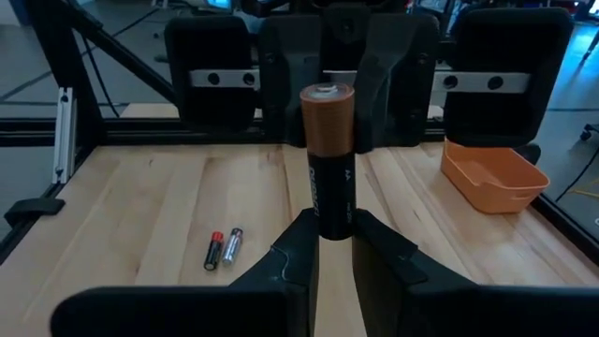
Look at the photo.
Dragging both straight at the camera, does the silver battery at (231,248) reach it before the black-and-copper AA battery at (328,97)?
No.
In a top-to-bottom list of what's in the photo, would the silver battery at (231,248) be placed after the black-and-copper AA battery at (328,97)?
Yes.
Viewing this photo on a small screen that starts at the top and scrolls down, which of the silver battery at (231,248) or the black-and-copper AA battery at (328,97) comes into view last?
The silver battery.
If this photo were cropped to just its left half, would most of the orange bin at (496,164) survive the crop?
No.
Setting something down next to the silver battery at (231,248) but not between the black-and-copper AA battery at (328,97) and the silver battery at (231,248), which side of the silver battery at (231,248) should it go, left or right?
Left.
Suppose the lens is sharp at the distance of the silver battery at (231,248). Is the black-and-copper AA battery at (328,97) blurry from being behind the focus or in front of the focus?
In front of the focus.
